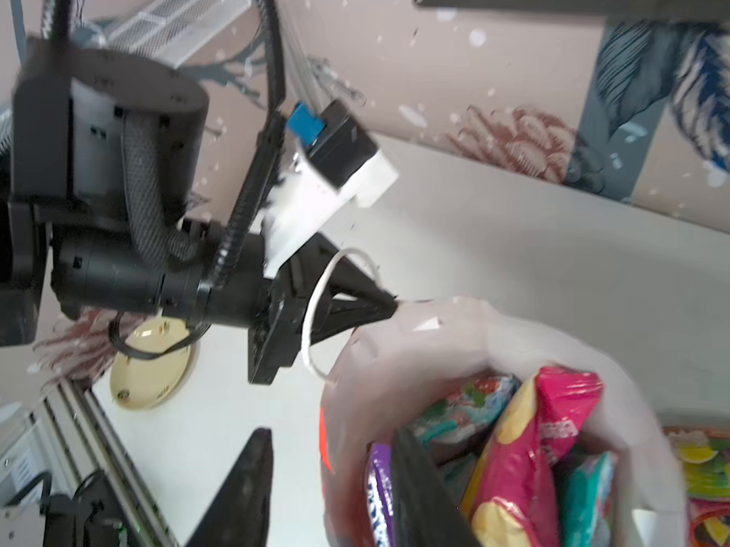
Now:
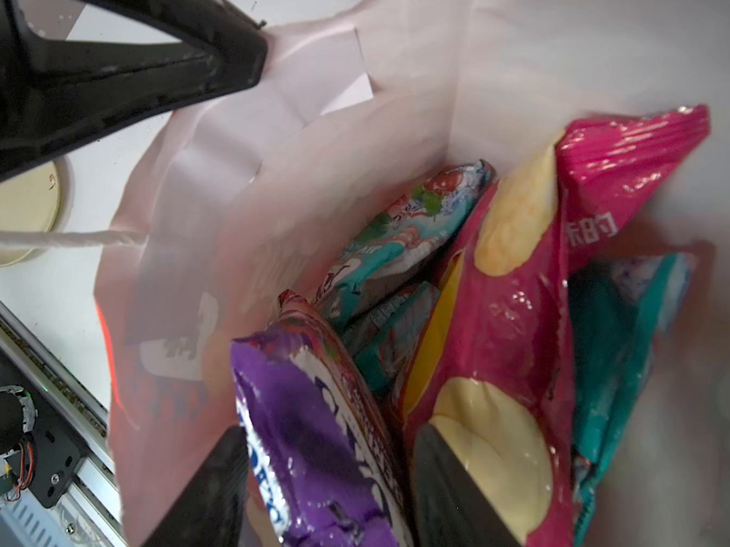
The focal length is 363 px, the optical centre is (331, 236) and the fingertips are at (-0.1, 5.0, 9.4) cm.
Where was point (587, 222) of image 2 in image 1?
[559, 424]
